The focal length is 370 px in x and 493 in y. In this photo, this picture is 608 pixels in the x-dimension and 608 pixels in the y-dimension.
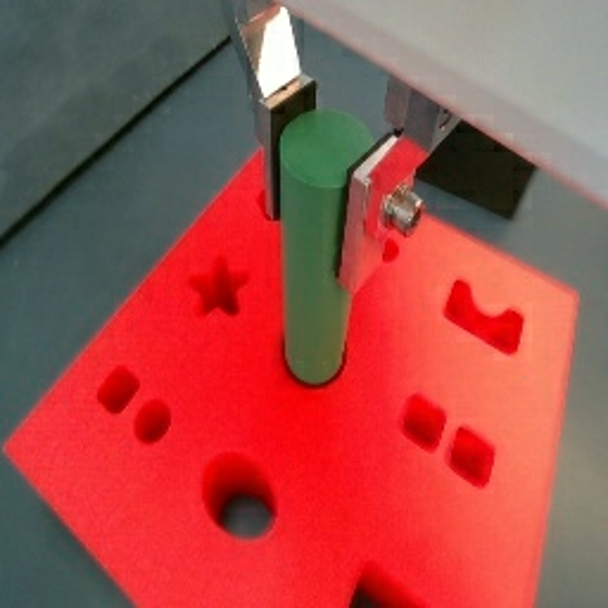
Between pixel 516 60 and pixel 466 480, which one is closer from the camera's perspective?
pixel 516 60

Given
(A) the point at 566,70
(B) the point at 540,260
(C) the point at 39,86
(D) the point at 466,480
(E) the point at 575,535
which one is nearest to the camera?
(A) the point at 566,70

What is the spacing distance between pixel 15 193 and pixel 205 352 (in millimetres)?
238

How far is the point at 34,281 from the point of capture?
0.957 ft

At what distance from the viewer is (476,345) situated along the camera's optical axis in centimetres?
20.5

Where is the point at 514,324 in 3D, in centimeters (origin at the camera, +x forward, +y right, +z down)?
(21.9, 12.9, 0.8)

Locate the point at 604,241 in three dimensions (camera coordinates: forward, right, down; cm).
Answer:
(31.5, 26.3, -4.2)

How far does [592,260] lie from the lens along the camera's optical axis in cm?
30.4

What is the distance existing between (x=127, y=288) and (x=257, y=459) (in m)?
0.17

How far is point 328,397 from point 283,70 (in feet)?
0.38

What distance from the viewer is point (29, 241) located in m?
0.31

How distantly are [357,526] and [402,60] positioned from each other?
0.462 ft

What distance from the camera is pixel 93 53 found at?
0.36 meters

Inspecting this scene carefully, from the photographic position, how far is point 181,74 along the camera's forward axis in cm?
42.9

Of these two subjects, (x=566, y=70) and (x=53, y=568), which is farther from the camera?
(x=53, y=568)

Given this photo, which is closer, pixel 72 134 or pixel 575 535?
pixel 575 535

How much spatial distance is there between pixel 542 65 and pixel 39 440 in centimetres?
21.9

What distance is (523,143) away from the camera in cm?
6.6

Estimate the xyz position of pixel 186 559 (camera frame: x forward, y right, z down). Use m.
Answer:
(0.156, -0.047, 0.080)

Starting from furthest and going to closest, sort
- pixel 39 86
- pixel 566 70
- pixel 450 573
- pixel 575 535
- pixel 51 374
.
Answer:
pixel 39 86
pixel 51 374
pixel 575 535
pixel 450 573
pixel 566 70

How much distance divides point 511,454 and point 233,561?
13.4 centimetres

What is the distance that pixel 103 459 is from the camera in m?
0.17

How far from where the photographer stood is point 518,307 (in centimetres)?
21.8
